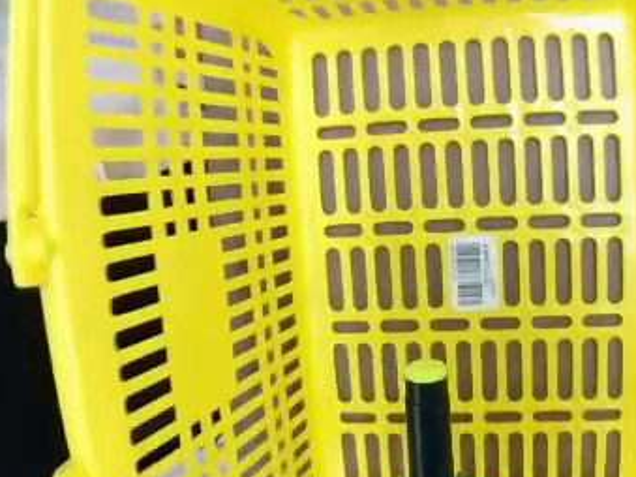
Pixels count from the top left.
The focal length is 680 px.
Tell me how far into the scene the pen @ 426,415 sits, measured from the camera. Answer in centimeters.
12.7

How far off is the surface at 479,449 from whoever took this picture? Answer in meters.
0.358

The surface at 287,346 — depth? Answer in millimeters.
362

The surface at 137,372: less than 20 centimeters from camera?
no

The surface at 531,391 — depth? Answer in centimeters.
34.9

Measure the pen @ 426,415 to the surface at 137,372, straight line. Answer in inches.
5.8

